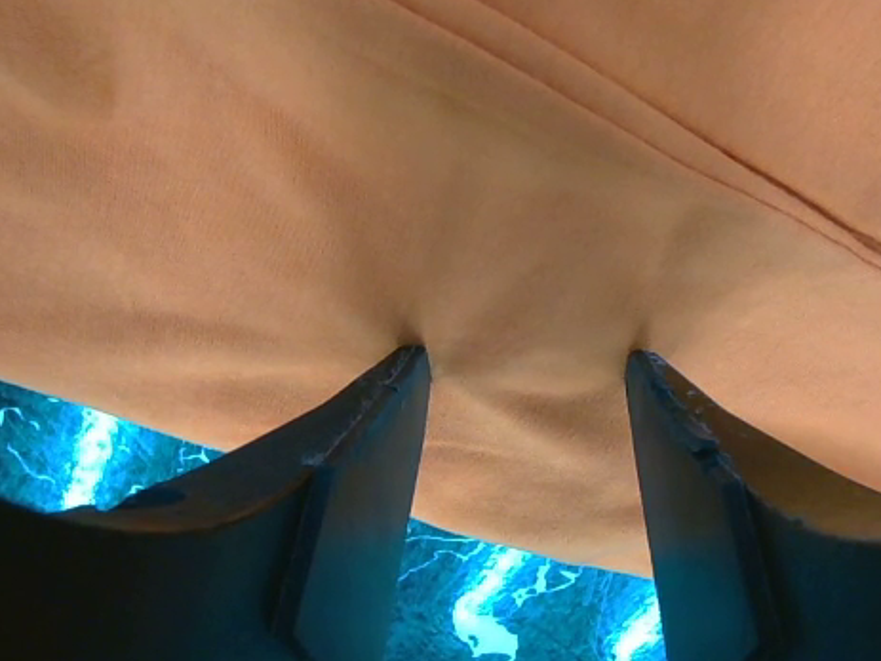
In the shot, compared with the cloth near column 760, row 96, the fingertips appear lower.
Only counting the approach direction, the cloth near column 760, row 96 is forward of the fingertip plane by 24 millimeters.
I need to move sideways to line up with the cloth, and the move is 41 millimeters to the right.
